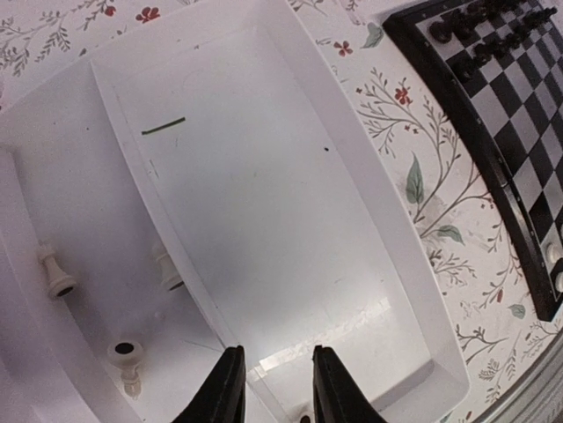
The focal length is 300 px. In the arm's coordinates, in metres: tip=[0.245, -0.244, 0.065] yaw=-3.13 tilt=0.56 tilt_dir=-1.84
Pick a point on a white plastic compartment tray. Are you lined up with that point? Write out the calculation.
White plastic compartment tray: pixel (282, 222)
Where the gripper would land: (261, 315)
Gap right in the image: about 0.012 m
Gap up in the image: about 0.050 m
Image right, in the arm's axes = (cos(yaw), sin(yaw)) = (cos(-3.13), sin(-3.13)) = (-1.000, -0.012)
Image up, in the arm's axes = (-sin(yaw), cos(yaw)) = (0.012, -1.000)
Move = gap right * image right + gap up * image up = 0.012 * (-1.000, -0.012) + 0.050 * (0.012, -1.000) = (-0.011, -0.050) m
New position = tip + move = (0.245, -0.244) + (-0.011, -0.050) = (0.234, -0.294) m
Length of the move = sqrt((-0.011)^2 + (-0.050)^2) = 0.051 m
Lined up (within 0.02 m)? 0.051 >= 0.02, so no
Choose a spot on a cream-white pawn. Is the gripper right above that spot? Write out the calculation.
Cream-white pawn: pixel (62, 282)
Where the gripper would land: (261, 315)
Gap right in the image: about -0.107 m
Gap up in the image: about 0.016 m
Image right, in the arm's axes = (cos(yaw), sin(yaw)) = (cos(-3.13), sin(-3.13)) = (-1.000, -0.012)
Image up, in the arm's axes = (-sin(yaw), cos(yaw)) = (0.012, -1.000)
Move = gap right * image right + gap up * image up = -0.107 * (-1.000, -0.012) + 0.016 * (0.012, -1.000) = (0.107, -0.015) m
New position = tip + move = (0.245, -0.244) + (0.107, -0.015) = (0.352, -0.259) m
Length of the move = sqrt(0.107^2 + (-0.015)^2) = 0.108 m
Lined up (within 0.02 m)? 0.108 >= 0.02, so no
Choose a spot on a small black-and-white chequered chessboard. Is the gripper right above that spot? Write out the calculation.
Small black-and-white chequered chessboard: pixel (505, 112)
Where the gripper would land: (261, 315)
Gap right in the image: about 0.182 m
Gap up in the image: about 0.129 m
Image right, in the arm's axes = (cos(yaw), sin(yaw)) = (cos(-3.13), sin(-3.13)) = (-1.000, -0.012)
Image up, in the arm's axes = (-sin(yaw), cos(yaw)) = (0.012, -1.000)
Move = gap right * image right + gap up * image up = 0.182 * (-1.000, -0.012) + 0.129 * (0.012, -1.000) = (-0.180, -0.131) m
New position = tip + move = (0.245, -0.244) + (-0.180, -0.131) = (0.065, -0.375) m
Length of the move = sqrt((-0.180)^2 + (-0.131)^2) = 0.223 m
Lined up (within 0.02 m)? 0.223 >= 0.02, so no
